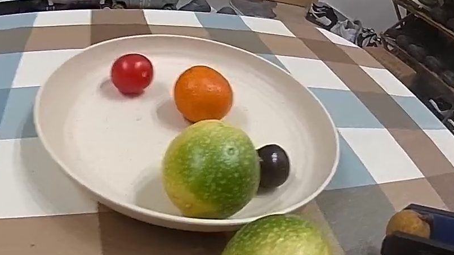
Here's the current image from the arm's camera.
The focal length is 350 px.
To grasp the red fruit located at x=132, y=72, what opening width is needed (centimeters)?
3.1cm.
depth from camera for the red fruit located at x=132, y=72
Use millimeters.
234mm.
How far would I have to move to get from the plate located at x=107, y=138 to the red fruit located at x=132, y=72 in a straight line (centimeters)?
5.4cm.
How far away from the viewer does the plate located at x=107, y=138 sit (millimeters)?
214mm.
